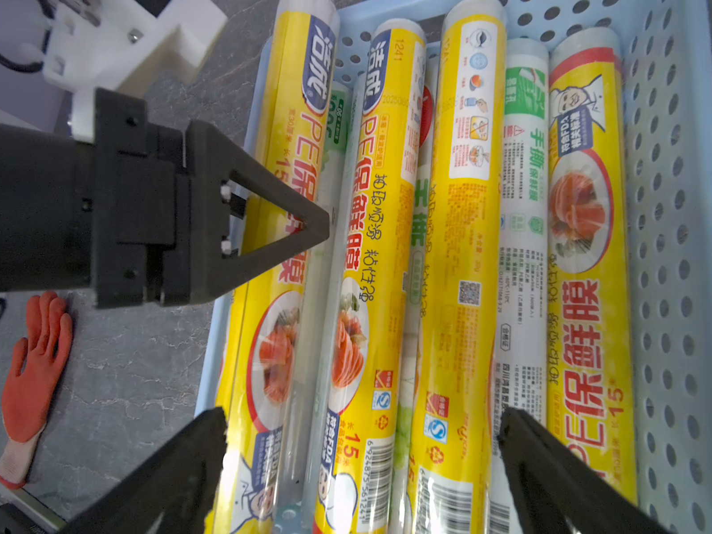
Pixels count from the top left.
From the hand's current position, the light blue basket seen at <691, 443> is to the right.
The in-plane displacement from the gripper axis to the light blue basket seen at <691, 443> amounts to 13.0 centimetres right and 2.4 centimetres down.
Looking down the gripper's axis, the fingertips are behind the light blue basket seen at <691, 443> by 1.3 centimetres.
